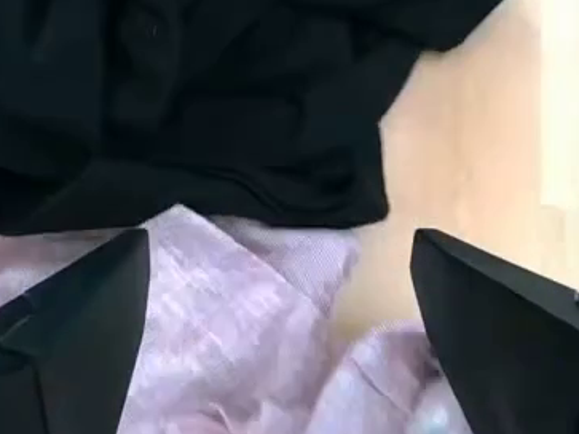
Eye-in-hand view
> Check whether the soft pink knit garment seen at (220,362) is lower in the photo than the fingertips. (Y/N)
Y
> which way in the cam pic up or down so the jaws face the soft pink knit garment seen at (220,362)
down
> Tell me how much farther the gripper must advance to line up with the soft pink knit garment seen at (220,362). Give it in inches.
roughly 1.5 inches
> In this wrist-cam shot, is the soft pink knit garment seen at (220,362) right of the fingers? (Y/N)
N
